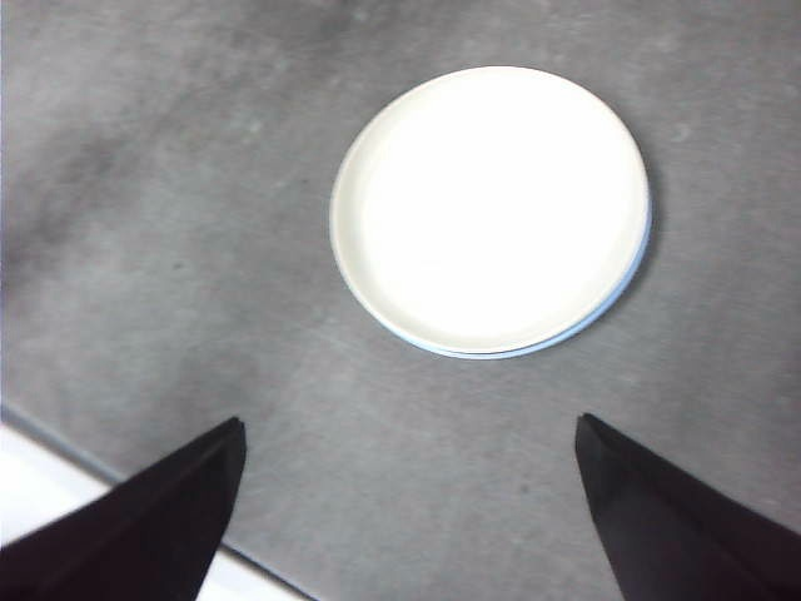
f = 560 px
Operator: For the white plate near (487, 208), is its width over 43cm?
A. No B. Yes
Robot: A
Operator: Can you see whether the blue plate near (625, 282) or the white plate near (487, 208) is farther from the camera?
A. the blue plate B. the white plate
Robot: B
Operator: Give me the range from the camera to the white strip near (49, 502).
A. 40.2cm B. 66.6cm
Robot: A
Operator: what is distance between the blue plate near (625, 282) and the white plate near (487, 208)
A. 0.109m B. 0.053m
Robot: A
